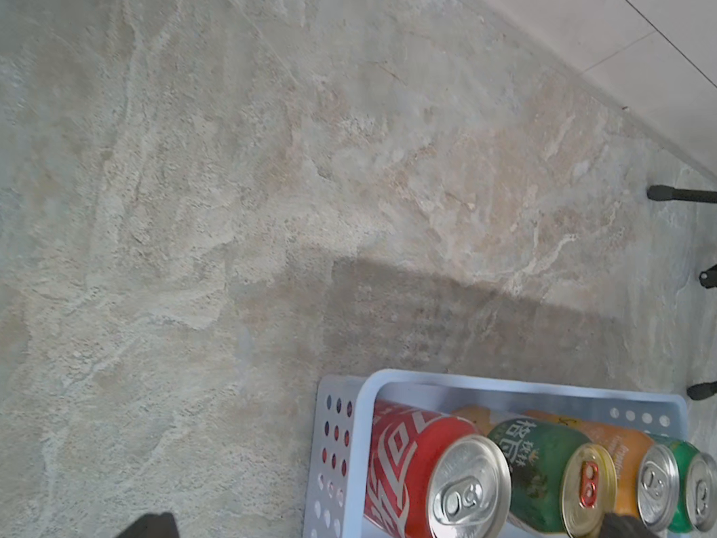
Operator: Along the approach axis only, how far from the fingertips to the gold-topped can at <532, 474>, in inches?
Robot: Looks like 4.8 inches.
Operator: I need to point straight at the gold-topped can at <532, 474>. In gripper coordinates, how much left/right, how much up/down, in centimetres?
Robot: You'd move 8.2 centimetres to the right and 12.8 centimetres down.
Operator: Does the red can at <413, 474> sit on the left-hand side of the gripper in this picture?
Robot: No.
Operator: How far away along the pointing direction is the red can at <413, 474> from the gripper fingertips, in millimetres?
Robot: Close to 85 millimetres.
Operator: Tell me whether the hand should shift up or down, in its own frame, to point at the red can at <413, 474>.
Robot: To aim directly at the red can at <413, 474>, the end effector must shift, in its own frame, down.
